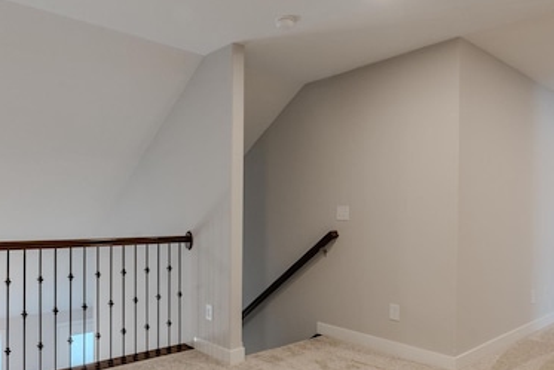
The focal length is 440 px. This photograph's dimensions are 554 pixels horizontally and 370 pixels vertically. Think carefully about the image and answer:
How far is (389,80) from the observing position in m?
3.62

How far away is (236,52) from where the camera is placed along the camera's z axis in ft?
11.0

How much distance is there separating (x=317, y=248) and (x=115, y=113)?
2175mm

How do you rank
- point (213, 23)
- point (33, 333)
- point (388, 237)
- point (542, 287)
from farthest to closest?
point (33, 333) > point (542, 287) > point (388, 237) > point (213, 23)

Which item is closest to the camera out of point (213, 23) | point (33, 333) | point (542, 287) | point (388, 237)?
point (213, 23)

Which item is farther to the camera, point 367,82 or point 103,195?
point 103,195

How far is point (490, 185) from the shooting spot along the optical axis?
141 inches

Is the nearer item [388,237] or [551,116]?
[388,237]

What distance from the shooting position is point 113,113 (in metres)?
3.83

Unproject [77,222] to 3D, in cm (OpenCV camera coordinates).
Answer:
(-231, 43, 481)

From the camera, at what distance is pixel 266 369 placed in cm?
300

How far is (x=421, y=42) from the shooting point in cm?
335

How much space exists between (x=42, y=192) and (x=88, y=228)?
876 mm

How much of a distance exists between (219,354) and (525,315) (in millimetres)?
2764

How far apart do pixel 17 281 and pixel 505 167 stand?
5815 mm

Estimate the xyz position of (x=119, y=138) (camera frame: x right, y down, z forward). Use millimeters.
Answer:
(-1527, -439, 4109)

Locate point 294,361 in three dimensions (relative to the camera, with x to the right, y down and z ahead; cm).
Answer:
(13, 132, 317)

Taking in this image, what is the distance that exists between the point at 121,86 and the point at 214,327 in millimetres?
2141

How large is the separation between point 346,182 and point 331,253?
0.65 m

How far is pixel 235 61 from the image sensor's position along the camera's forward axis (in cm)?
332

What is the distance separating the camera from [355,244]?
374 cm

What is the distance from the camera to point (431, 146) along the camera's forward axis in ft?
11.0
